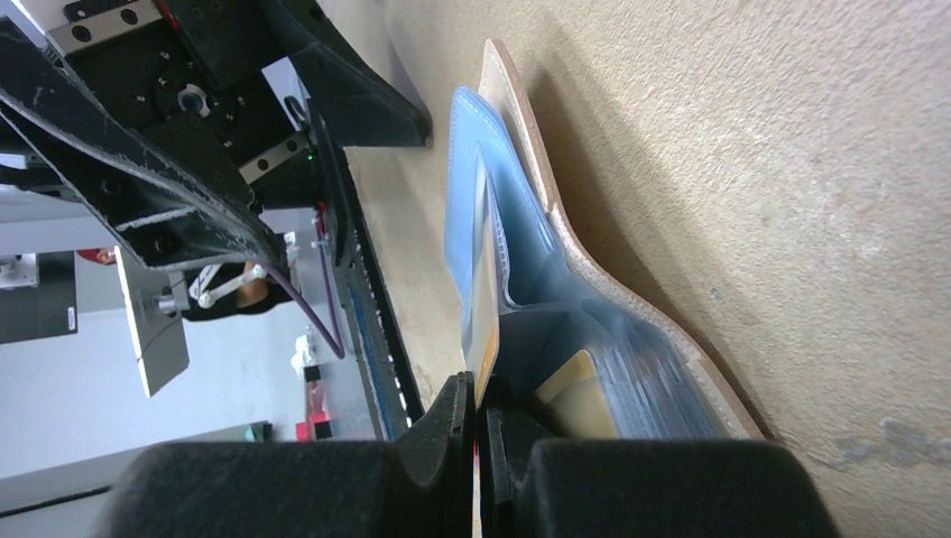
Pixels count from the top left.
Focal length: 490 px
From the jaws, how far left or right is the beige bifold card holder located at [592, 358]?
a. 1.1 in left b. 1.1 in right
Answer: b
